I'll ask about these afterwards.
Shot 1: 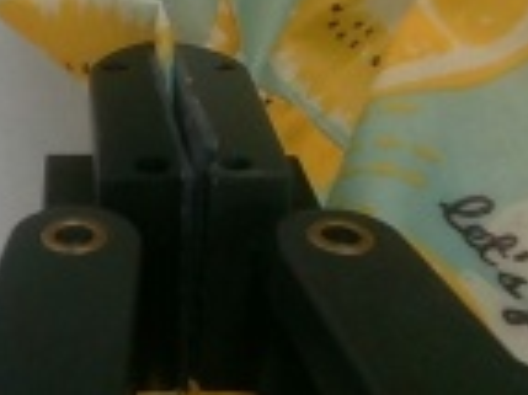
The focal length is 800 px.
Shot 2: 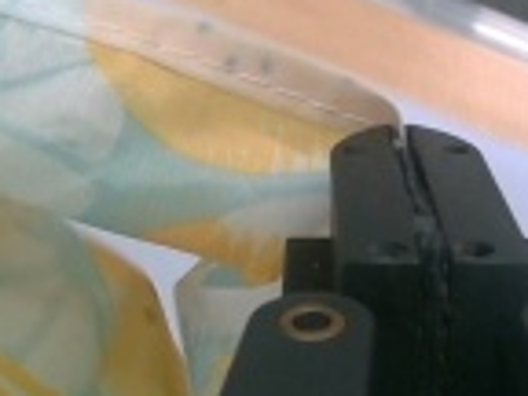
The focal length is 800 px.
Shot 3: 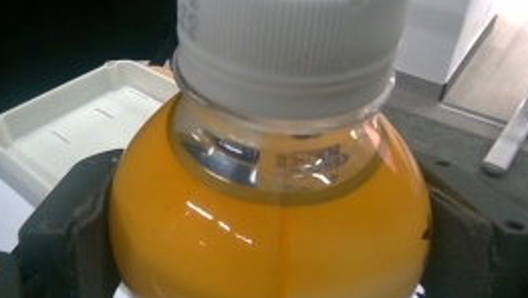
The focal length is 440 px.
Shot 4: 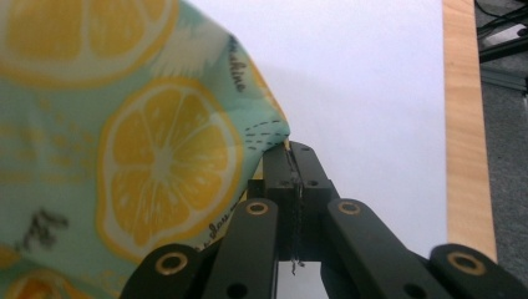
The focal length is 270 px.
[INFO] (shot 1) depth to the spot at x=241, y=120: 0.10 m
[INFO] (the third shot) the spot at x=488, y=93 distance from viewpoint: 1.78 m
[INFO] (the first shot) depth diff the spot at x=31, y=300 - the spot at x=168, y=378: -0.03 m
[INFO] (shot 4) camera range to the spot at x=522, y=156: 0.92 m
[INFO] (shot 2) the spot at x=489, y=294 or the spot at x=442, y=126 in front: the spot at x=489, y=294
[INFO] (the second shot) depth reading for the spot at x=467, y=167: 0.10 m
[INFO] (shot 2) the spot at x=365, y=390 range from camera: 0.06 m
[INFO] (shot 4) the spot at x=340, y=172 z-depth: 0.17 m
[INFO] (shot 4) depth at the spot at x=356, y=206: 0.07 m
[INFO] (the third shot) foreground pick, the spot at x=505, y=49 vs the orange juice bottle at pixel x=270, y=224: the orange juice bottle at pixel x=270, y=224
